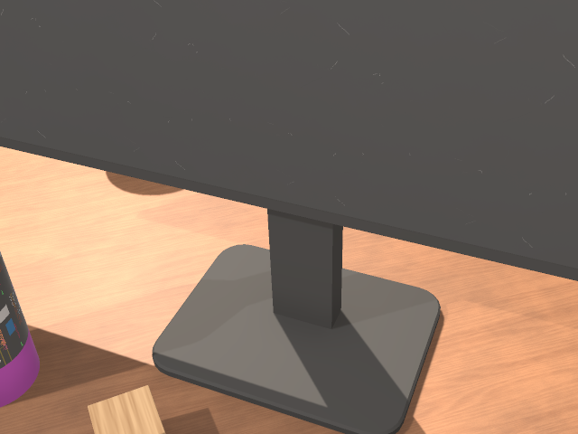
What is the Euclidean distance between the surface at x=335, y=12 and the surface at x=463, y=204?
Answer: approximately 15.3 centimeters
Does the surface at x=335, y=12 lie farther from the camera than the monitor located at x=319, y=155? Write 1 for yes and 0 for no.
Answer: 0
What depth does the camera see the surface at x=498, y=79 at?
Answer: approximately 42.6 centimeters
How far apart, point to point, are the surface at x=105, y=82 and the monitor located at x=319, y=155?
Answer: approximately 17.4 centimeters
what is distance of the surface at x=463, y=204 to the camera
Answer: approximately 48.8 centimeters
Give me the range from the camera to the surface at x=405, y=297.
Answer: approximately 65.7 centimeters
